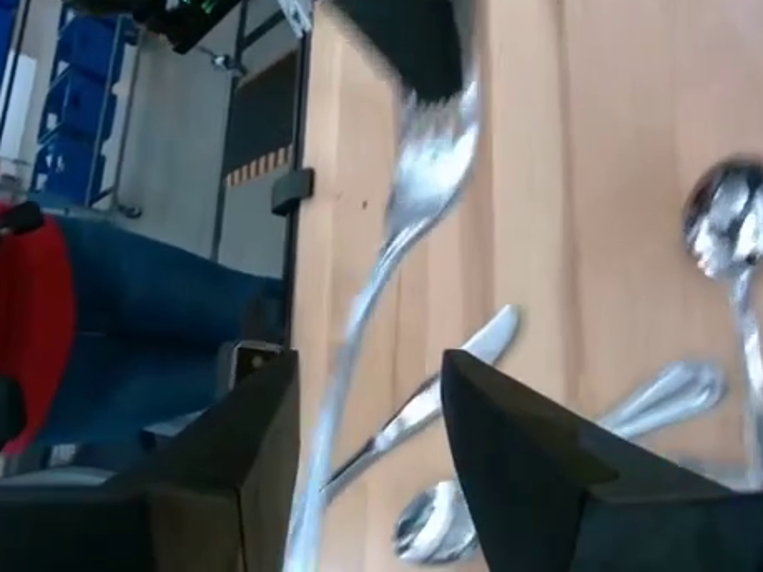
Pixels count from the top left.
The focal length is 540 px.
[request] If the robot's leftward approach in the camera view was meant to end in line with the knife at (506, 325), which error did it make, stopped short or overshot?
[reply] overshot
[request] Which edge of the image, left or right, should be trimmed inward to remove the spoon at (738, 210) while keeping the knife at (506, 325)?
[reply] right
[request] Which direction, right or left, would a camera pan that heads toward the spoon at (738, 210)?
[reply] right
